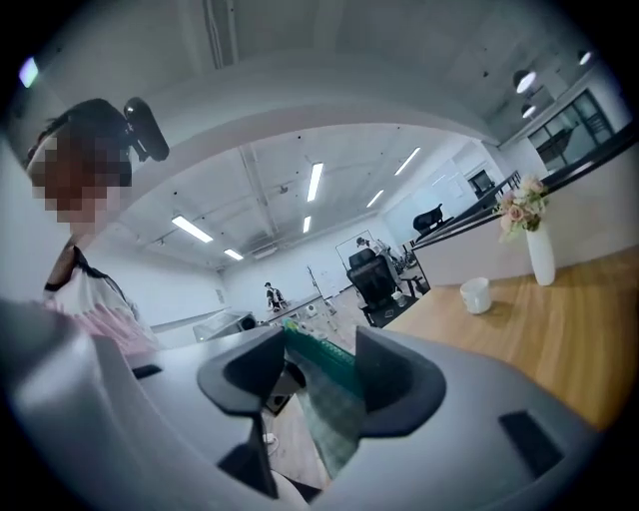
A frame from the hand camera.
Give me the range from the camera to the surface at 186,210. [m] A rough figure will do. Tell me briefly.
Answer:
About 2.5m from the camera.
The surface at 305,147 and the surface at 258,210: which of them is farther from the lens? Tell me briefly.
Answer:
The surface at 258,210 lies farther out.
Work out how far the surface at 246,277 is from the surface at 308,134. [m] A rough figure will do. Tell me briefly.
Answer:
5.0m or so.
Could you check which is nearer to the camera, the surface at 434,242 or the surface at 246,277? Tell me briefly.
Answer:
It looks like the surface at 434,242 is nearer.
